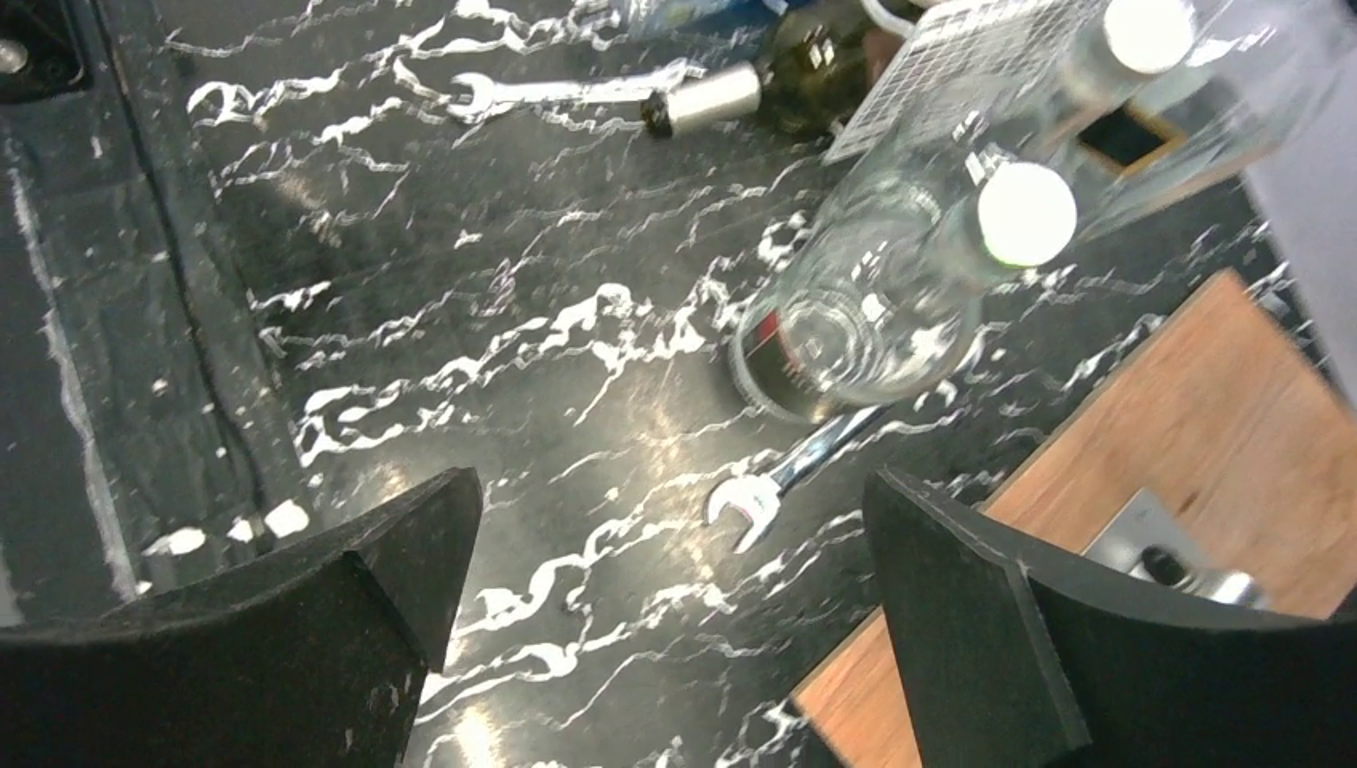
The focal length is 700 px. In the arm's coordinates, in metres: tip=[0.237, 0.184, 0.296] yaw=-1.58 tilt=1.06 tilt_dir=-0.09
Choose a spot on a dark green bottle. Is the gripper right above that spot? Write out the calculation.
Dark green bottle: at (804, 87)
Going straight down, the gripper lands at: (602, 503)
Offset right in the image ≈ 0.118 m
Offset up in the image ≈ 0.250 m
Image right, in the arm's axes = (cos(yaw), sin(yaw)) = (cos(-1.58), sin(-1.58)) = (-0.009, -1.000)
Image up, in the arm's axes = (-sin(yaw), cos(yaw)) = (1.000, -0.009)
Move = offset right * image right + offset up * image up = 0.118 * (-0.009, -1.000) + 0.250 * (1.000, -0.009) = (0.249, -0.120) m
Goal = tip + move = (0.237, 0.184) + (0.249, -0.120) = (0.486, 0.064) m
Length of the move = sqrt(0.249^2 + (-0.120)^2) = 0.276 m
Lined up (within 0.02 m)? 0.276 >= 0.02, so no
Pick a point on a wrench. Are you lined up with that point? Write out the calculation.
Wrench: at (751, 492)
Going straight down, the gripper lands at: (602, 503)
Offset right in the image ≈ 0.093 m
Offset up in the image ≈ 0.007 m
Image right, in the arm's axes = (cos(yaw), sin(yaw)) = (cos(-1.58), sin(-1.58)) = (-0.009, -1.000)
Image up, in the arm's axes = (-sin(yaw), cos(yaw)) = (1.000, -0.009)
Move = offset right * image right + offset up * image up = 0.093 * (-0.009, -1.000) + 0.007 * (1.000, -0.009) = (0.006, -0.093) m
Goal = tip + move = (0.237, 0.184) + (0.006, -0.093) = (0.243, 0.091) m
Length of the move = sqrt(0.006^2 + (-0.093)^2) = 0.093 m
Lined up (within 0.02 m)? 0.093 >= 0.02, so no
